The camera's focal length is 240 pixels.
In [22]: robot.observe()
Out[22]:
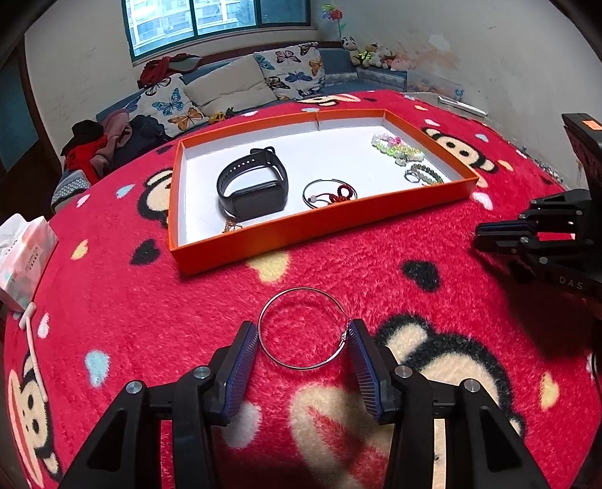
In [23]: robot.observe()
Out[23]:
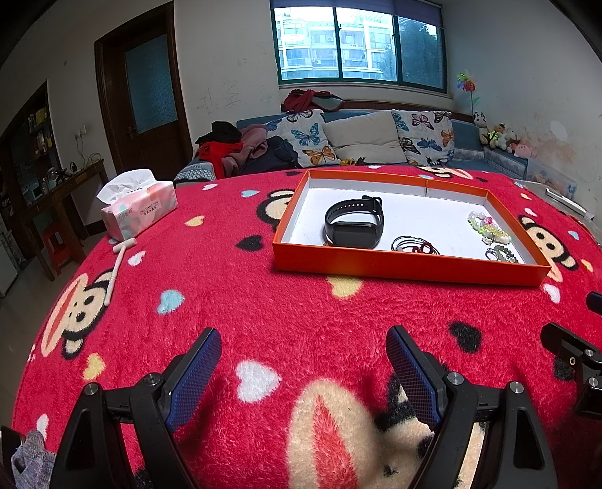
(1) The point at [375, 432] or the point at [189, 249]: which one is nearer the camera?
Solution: The point at [375, 432]
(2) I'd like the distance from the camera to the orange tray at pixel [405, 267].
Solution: Roughly 19.1 centimeters
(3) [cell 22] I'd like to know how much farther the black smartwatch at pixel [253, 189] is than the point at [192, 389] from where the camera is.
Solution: Roughly 12.2 centimeters
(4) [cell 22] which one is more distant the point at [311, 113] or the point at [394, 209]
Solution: The point at [311, 113]
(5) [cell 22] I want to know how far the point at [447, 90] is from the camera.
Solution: Roughly 132.2 centimeters
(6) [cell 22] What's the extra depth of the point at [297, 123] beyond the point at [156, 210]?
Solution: Roughly 7.4 centimeters
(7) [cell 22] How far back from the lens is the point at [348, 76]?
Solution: Roughly 189.7 centimeters
